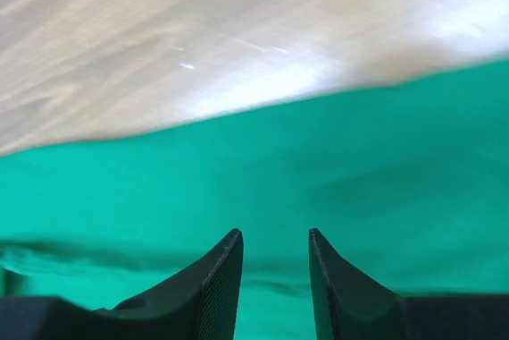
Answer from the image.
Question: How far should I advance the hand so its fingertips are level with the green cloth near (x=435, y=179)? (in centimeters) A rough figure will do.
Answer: 3 cm

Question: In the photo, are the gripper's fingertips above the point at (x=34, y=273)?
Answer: yes

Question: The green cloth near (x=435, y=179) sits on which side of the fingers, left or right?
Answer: right

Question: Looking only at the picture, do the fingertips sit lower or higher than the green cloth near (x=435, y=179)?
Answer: lower

